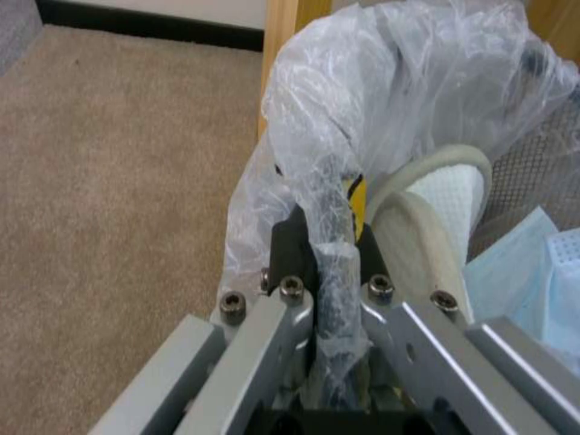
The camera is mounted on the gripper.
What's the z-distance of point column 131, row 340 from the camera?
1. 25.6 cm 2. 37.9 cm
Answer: 2
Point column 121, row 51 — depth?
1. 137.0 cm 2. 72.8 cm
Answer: 2
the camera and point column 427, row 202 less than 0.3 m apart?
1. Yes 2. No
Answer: 1
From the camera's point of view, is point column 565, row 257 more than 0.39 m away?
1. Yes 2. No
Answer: 2
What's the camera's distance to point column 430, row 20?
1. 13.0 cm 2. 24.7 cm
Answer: 1
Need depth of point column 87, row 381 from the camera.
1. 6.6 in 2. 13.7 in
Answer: 2
